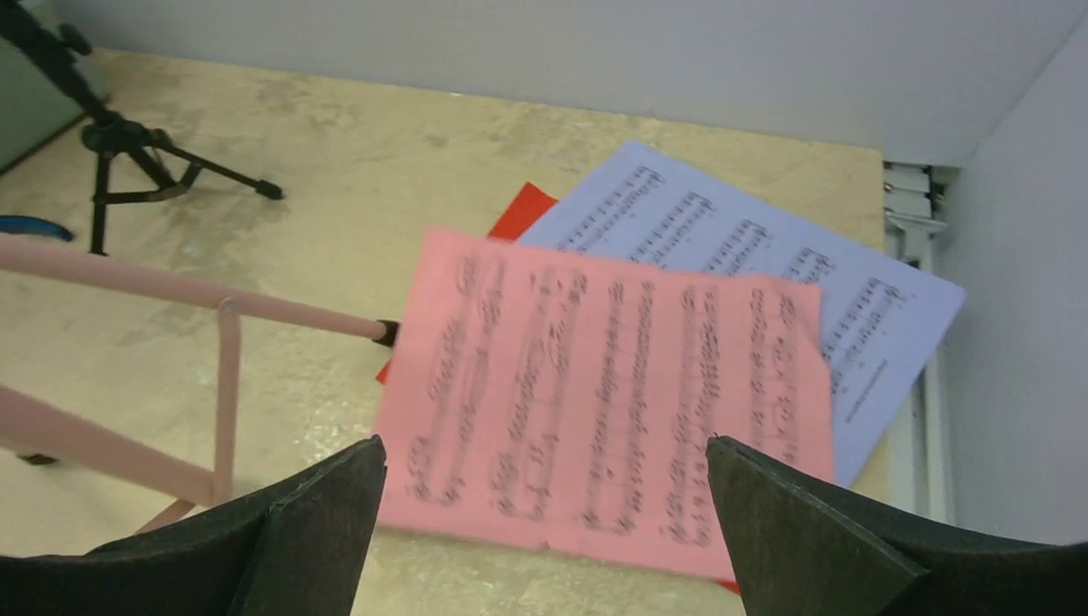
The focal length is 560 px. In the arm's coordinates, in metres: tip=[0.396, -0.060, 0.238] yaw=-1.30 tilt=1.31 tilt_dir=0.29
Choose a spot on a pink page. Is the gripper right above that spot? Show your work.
Pink page: at (616, 398)
Where the gripper would land: (576, 576)
Offset right in the picture ~ 0.031 m
Offset up in the picture ~ 0.112 m
Picture right, in the arm's axes = (cos(yaw), sin(yaw)) = (cos(-1.30), sin(-1.30)) = (0.267, -0.964)
Picture up, in the arm's axes = (-sin(yaw), cos(yaw)) = (0.964, 0.267)
Move = offset right * picture right + offset up * picture up = 0.031 * (0.267, -0.964) + 0.112 * (0.964, 0.267) = (0.116, 0.000) m
Goal = tip + move = (0.396, -0.060) + (0.116, 0.000) = (0.512, -0.060) m
Length of the move = sqrt(0.116**2 + 0.000**2) = 0.116 m
Lined up (within 0.02 m)? 0.116 >= 0.02, so no
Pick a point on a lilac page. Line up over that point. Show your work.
Lilac page: at (770, 257)
Where the gripper would land: (576, 576)
Offset right in the picture ~ 0.159 m
Offset up in the picture ~ 0.222 m
Picture right, in the arm's axes = (cos(yaw), sin(yaw)) = (cos(-1.30), sin(-1.30)) = (0.267, -0.964)
Picture up, in the arm's axes = (-sin(yaw), cos(yaw)) = (0.964, 0.267)
Move = offset right * picture right + offset up * picture up = 0.159 * (0.267, -0.964) + 0.222 * (0.964, 0.267) = (0.256, -0.094) m
Goal = tip + move = (0.396, -0.060) + (0.256, -0.094) = (0.652, -0.154) m
Length of the move = sqrt(0.256**2 + (-0.094)**2) = 0.273 m
Lined up before the move (within 0.02 m)? 0.273 >= 0.02, so no
